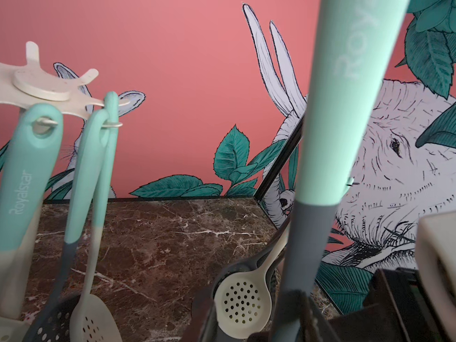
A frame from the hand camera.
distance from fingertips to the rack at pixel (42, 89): 15.7 cm
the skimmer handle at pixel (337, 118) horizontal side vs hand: right
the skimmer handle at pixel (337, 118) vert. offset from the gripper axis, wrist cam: up by 7.4 cm
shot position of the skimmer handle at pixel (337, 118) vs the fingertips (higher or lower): higher
